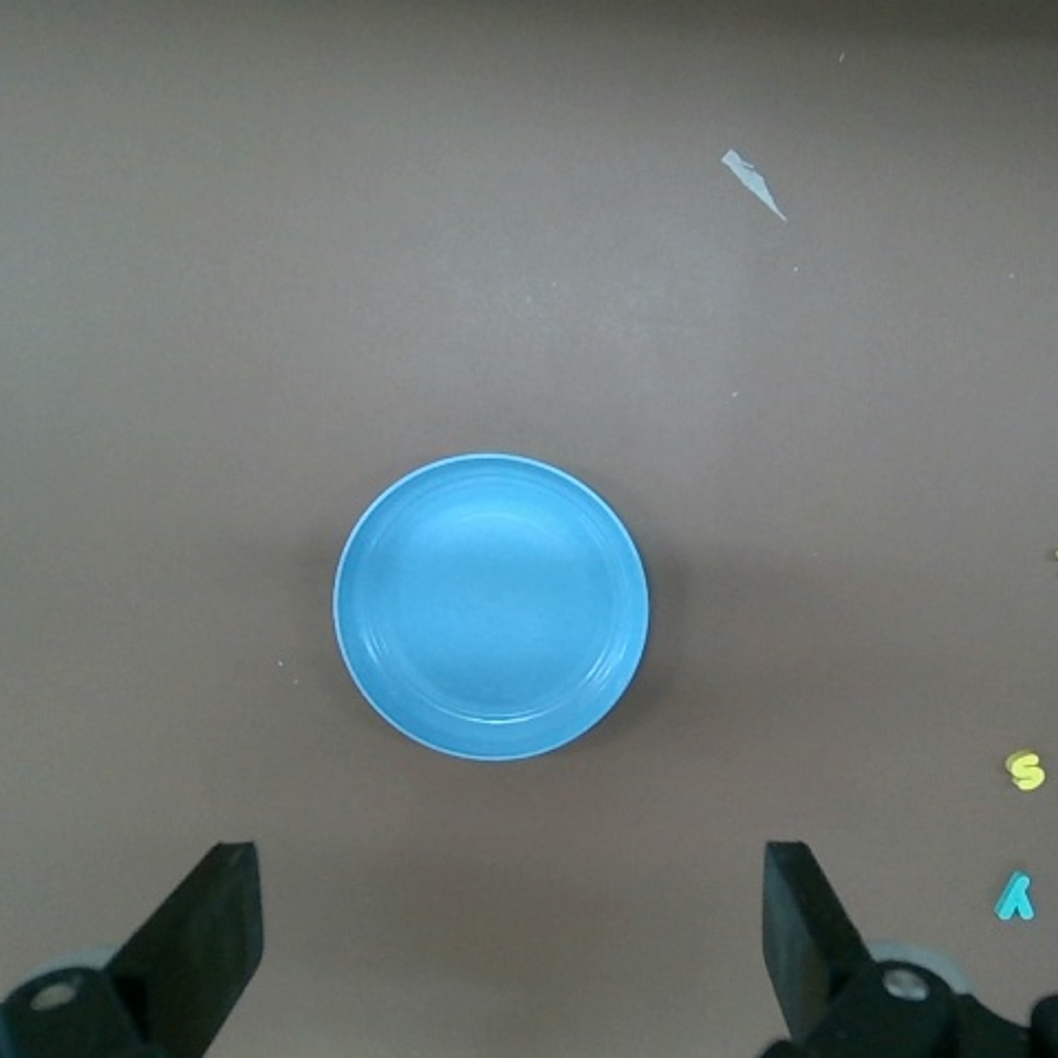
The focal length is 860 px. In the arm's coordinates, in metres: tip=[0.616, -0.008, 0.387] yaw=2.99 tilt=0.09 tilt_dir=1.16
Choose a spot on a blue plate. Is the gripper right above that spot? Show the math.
Blue plate: at (490, 605)
Going straight down, the gripper lands at: (566, 531)
Offset right in the picture ≈ -0.050 m
Offset up in the picture ≈ -0.047 m
Picture right, in the arm's axes = (cos(yaw), sin(yaw)) = (cos(2.99), sin(2.99)) = (-0.989, 0.151)
Picture up, in the arm's axes = (-sin(yaw), cos(yaw)) = (-0.151, -0.989)
Move = offset right × picture right + offset up × picture up = -0.050 × (-0.989, 0.151) + (-0.047) × (-0.151, -0.989) = (0.057, 0.039) m
New position = tip + move = (0.616, -0.008) + (0.057, 0.039) = (0.673, 0.031) m
Length of the move = √(0.057² + 0.039²) = 0.069 m
Lined up (within 0.02 m)? 0.069 ≥ 0.02, so no
